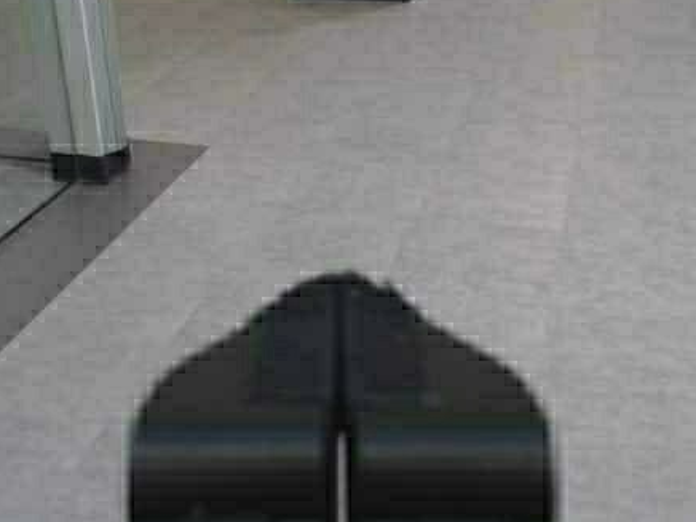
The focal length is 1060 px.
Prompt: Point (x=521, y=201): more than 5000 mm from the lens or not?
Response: no

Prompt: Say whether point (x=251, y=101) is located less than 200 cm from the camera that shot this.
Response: no

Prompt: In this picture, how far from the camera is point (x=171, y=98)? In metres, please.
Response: 3.261 m

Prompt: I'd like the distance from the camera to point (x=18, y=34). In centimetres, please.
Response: 250.9 cm

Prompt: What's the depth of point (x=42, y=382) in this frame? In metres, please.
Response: 1.863 m

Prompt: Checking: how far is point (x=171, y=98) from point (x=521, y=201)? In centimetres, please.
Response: 125.8 cm

